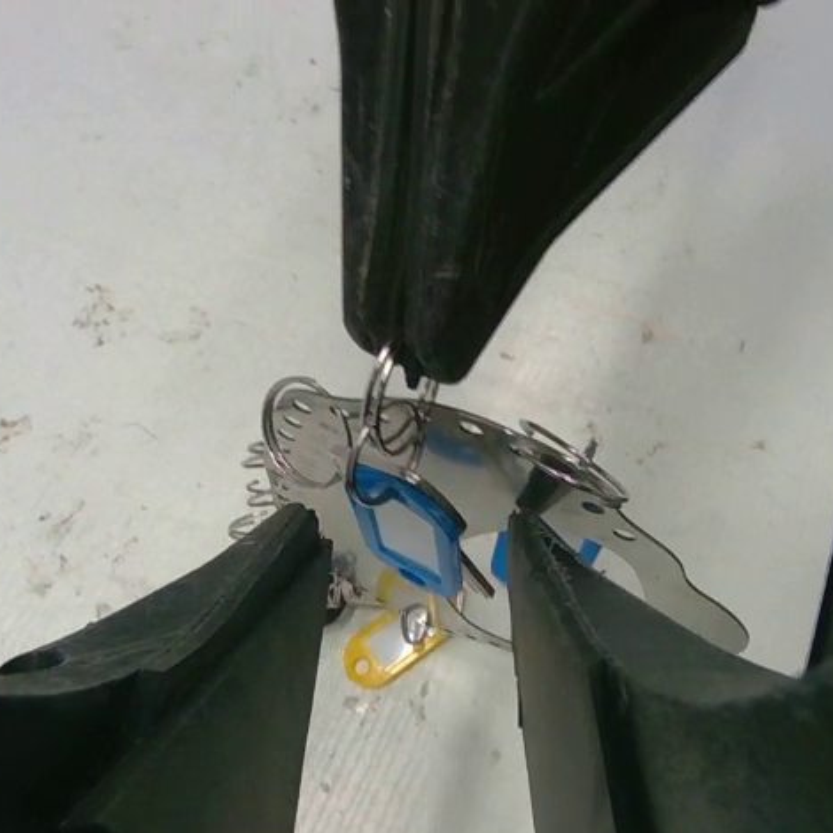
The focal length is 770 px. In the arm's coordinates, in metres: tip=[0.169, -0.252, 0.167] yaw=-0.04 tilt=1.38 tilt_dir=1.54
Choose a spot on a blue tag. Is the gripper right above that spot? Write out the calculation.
Blue tag: pixel (412, 527)
Going straight down, the gripper lands at: (410, 521)
Gap right in the image ≈ 0.000 m
Gap up in the image ≈ 0.000 m
Image right, in the arm's axes = (cos(yaw), sin(yaw)) = (cos(-0.04), sin(-0.04)) = (0.999, -0.040)
Image up, in the arm's axes = (-sin(yaw), cos(yaw)) = (0.040, 0.999)
Move = gap right × image right + gap up × image up = 0.000 × (0.999, -0.040) + 0.000 × (0.040, 0.999) = (0.000, 0.000) m
Goal = tip + move = (0.169, -0.252) + (0.000, 0.000) = (0.169, -0.252) m
Distance to move = √(0.000² + 0.000²) = 0.000 m
Lined up (within 0.02 m)? 0.000 < 0.02, so yes
